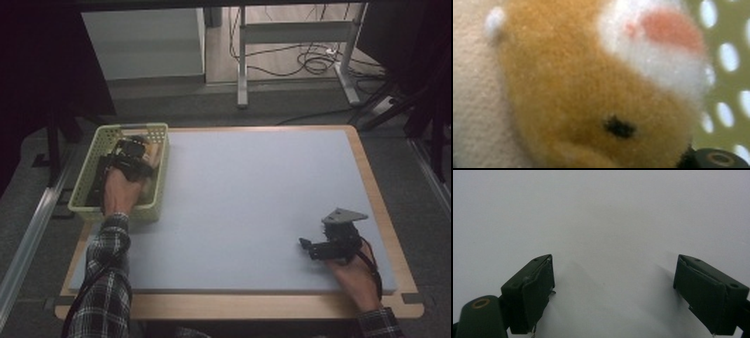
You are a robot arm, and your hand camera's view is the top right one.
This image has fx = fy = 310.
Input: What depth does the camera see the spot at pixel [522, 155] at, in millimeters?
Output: about 59 mm
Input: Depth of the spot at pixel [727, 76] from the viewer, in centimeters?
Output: about 10.4 cm
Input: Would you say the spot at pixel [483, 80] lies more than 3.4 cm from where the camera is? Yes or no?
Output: yes
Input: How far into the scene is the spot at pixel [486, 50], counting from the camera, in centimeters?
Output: about 6.1 cm
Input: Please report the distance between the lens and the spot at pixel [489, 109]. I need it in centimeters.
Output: about 5.8 cm
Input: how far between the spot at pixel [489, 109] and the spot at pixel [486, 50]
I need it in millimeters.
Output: about 12 mm
